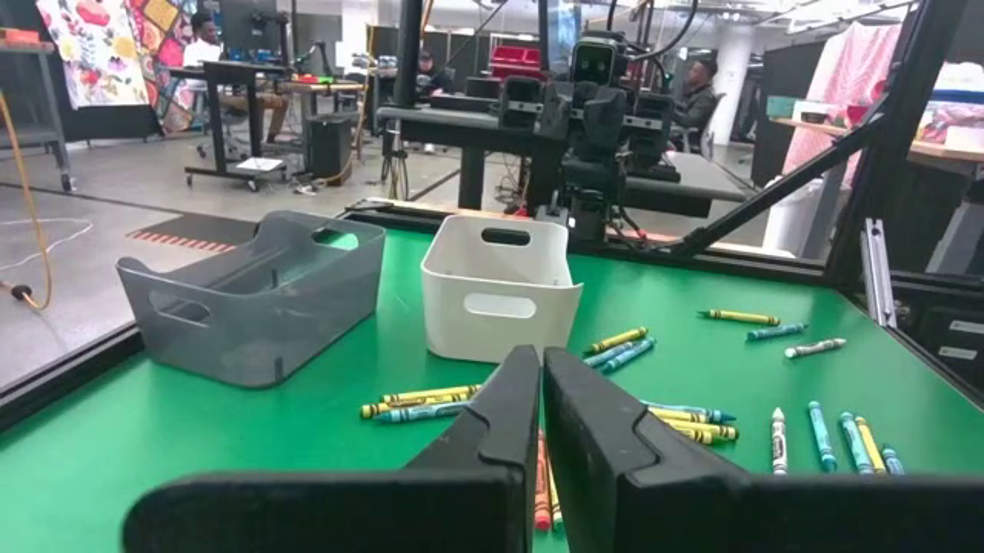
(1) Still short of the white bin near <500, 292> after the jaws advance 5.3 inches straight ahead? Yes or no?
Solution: yes
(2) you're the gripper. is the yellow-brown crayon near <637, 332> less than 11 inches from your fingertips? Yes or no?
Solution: no
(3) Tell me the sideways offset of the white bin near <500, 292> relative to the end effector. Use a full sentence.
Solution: The TCP must translate sideways to align with the white bin near <500, 292>, by 0.3 inches to the left.
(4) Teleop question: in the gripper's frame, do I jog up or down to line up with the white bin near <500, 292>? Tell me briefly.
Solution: Move down.
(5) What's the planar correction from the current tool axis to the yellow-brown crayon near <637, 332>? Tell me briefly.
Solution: Move 5.1 inches to the right and 6.5 inches down.
